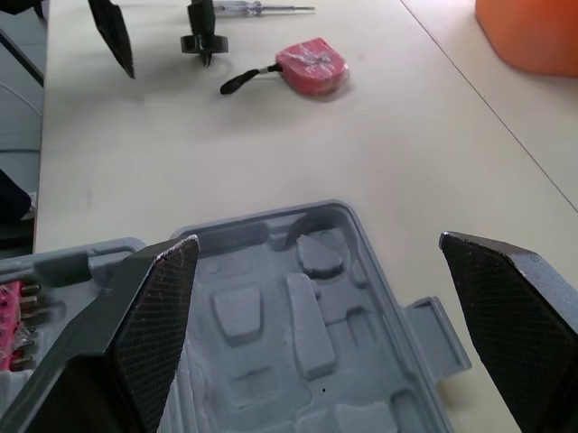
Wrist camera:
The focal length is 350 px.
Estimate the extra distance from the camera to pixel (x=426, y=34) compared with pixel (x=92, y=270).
Something like 7.9 inches.
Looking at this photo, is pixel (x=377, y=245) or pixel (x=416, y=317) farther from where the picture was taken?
It's pixel (x=377, y=245).
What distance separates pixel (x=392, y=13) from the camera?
It's 16.3 inches away.
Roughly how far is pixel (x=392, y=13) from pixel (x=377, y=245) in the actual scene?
About 12.7 inches.
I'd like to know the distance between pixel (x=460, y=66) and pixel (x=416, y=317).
About 11.9 inches apart.
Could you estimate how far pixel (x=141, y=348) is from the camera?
2.5 inches from the camera.
